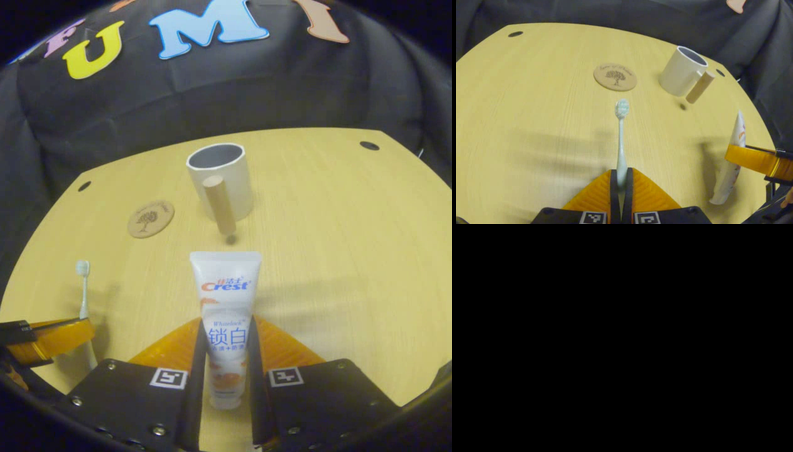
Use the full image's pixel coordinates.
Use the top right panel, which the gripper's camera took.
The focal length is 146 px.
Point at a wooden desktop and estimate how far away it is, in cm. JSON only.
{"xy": [512, 127], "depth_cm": 16.3}
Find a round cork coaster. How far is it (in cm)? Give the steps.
Position in the image: (615, 77)
Edge pixels: (594, 71), (636, 83)
Span in pixels = √((636 - 594)² + (83 - 71)²) = 44 px
Actual span ≈ 9.3 cm
Distance = focal length · actual span / span in pixels = 146 · 9.3 / 44 = 30.9 cm
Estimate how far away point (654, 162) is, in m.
0.196
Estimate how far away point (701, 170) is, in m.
0.209
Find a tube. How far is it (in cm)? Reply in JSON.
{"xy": [726, 180], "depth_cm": 14.4}
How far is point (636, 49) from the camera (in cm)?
43.3
